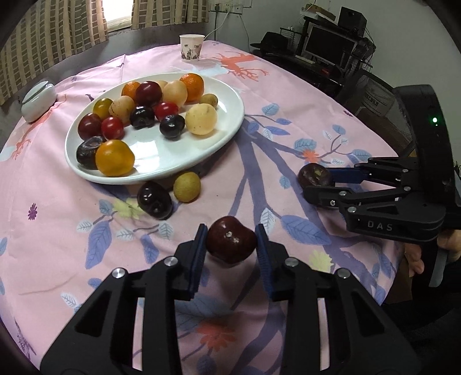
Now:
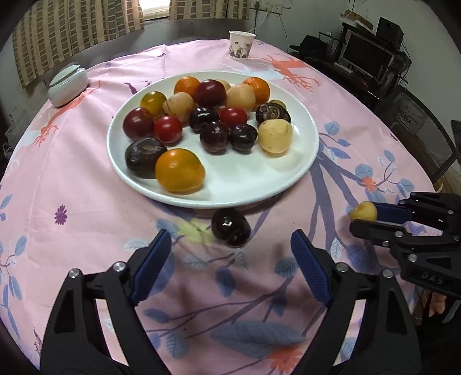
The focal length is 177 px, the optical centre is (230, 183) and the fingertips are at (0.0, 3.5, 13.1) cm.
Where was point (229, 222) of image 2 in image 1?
[149, 194]
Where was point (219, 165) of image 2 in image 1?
[151, 152]
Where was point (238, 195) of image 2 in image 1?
[158, 170]
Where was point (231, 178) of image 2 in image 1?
[158, 160]
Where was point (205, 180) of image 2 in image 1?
[135, 164]
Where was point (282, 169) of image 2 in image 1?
[206, 147]
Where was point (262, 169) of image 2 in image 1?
[188, 150]
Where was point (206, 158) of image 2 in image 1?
[142, 148]
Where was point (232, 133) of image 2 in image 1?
[162, 123]
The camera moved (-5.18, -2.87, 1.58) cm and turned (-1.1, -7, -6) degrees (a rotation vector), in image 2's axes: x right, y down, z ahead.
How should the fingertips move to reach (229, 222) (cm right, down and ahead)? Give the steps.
Match in image 1: (149, 194)
Lens distortion: too large to triangulate
Depth by eye ≈ 12.6 cm
Right of the camera = (x − centre x) × depth ÷ focal length = (229 − 230) × 12.6 ÷ 177 = -0.1 cm
Down from the camera = (y − centre y) × depth ÷ focal length = (222 − 183) × 12.6 ÷ 177 = 2.8 cm
From the fingertips = (right, down, depth) − fingertips = (-0.1, 2.8, 12.6) − (0.0, 3.5, 13.1) = (-0.1, -0.7, -0.5) cm
Would the fingertips close on that exact spot? yes
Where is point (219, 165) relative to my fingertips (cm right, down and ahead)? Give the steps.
Match in image 1: (151, 152)
Lens distortion: too large to triangulate
Depth by eye ≈ 18.0 cm
Right of the camera = (x − centre x) × depth ÷ focal length = (219 − 230) × 18.0 ÷ 177 = -1.1 cm
Down from the camera = (y − centre y) × depth ÷ focal length = (165 − 183) × 18.0 ÷ 177 = -1.8 cm
From the fingertips = (right, down, depth) − fingertips = (-1.1, -1.8, 18.0) − (0.0, 3.5, 13.1) = (-1.1, -5.3, 4.9) cm
Would the fingertips close on that exact spot? no
